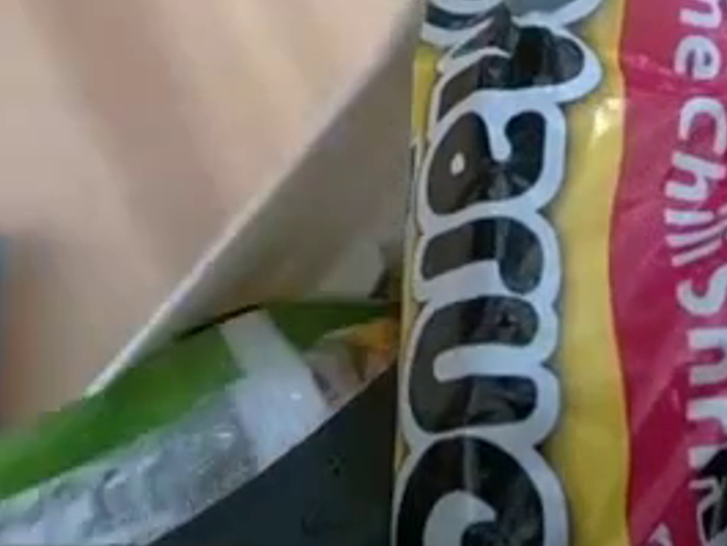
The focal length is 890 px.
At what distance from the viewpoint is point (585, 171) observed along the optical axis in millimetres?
67

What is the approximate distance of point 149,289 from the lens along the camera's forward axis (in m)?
0.19

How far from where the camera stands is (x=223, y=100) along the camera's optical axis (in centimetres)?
18.6

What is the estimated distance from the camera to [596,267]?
6.6cm

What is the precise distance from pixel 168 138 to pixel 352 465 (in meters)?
0.13

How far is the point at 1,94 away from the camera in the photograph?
19.0cm

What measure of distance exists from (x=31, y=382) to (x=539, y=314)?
147 mm

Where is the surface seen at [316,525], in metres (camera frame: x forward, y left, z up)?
(0.063, 0.003, -0.017)

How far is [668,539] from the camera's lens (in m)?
0.06

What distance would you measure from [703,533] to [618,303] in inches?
0.71

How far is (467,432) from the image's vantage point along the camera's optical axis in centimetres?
6.6

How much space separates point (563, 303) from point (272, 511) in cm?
2.5

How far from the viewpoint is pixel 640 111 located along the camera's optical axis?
6.8 centimetres

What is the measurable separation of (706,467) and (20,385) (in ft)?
0.51

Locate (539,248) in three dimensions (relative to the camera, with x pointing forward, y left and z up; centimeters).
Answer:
(6.7, -1.4, 0.2)

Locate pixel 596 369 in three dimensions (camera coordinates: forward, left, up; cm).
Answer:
(6.4, -1.7, -0.7)

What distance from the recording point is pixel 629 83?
6.8 centimetres
